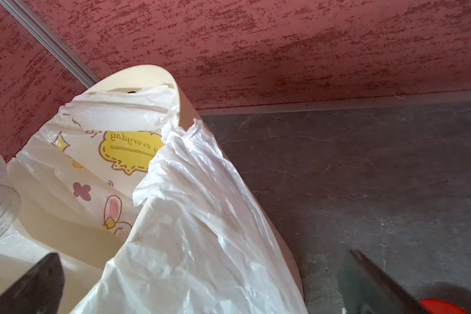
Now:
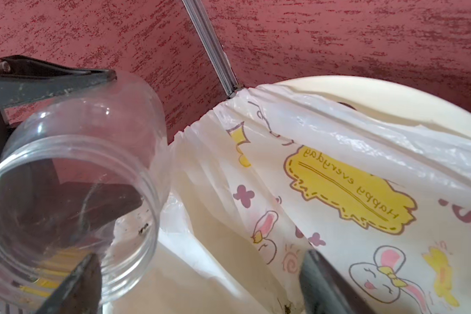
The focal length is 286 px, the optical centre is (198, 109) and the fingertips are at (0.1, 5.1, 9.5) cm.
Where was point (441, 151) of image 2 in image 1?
[161, 98]
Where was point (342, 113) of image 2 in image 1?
[116, 97]
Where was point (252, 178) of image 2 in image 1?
[87, 175]
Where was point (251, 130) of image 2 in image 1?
[68, 135]
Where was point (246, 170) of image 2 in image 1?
[81, 170]
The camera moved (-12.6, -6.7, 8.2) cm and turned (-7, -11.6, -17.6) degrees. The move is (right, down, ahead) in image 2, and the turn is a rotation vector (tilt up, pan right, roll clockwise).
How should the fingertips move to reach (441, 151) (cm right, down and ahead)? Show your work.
In image 1: (161, 98)
Lens distortion: small
Without the rotation = (161, 98) rotated by (7, 11.6, 17.6) degrees = (229, 61)
Disparity in x = 229 − 441 = -212 px
Pixels from centre = 229 − 198 = 31 px
Depth = (focal length × move right − pixels from centre × move ahead) / disparity = (286 × (-12.6) − 31 × 8.2) / (-212) = (-3603.6 − 254.2) / (-212) = -3857.8 / (-212) = 18.2 cm
Right of the camera ≈ 15.6 cm
Down from the camera ≈ 2.5 cm
Offset = (right, down, depth) − fingertips = (15.6, 2.5, 18.2) − (0.1, 5.1, 9.5) = (15.5, -2.6, 8.7) cm
Is that point where the fingertips would close? no
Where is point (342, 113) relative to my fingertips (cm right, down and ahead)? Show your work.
In image 1: (116, 97)
Lens distortion: small
Without the rotation = (116, 97) rotated by (7, 11.6, 17.6) degrees = (187, 48)
Disparity in x = 187 − 342 = -155 px
Pixels from centre = 187 − 198 = -11 px
Depth = (focal length × move right − pixels from centre × move ahead) / disparity = (286 × (-12.6) − (-11) × 8.2) / (-155) = (-3603.6 − (-90.2)) / (-155) = -3513.4 / (-155) = 22.7 cm
Right of the camera = (x − centre x) × depth / focal length = (342 − 198) × 22.7 / 286 = 11.4 cm
Down from the camera = (y − centre y) × depth / focal length = (113 − 109) × 22.7 / 286 = 0.3 cm
Offset = (right, down, depth) − fingertips = (11.4, 0.3, 22.7) − (0.1, 5.1, 9.5) = (11.3, -4.8, 13.2) cm
Is that point where the fingertips would close? no
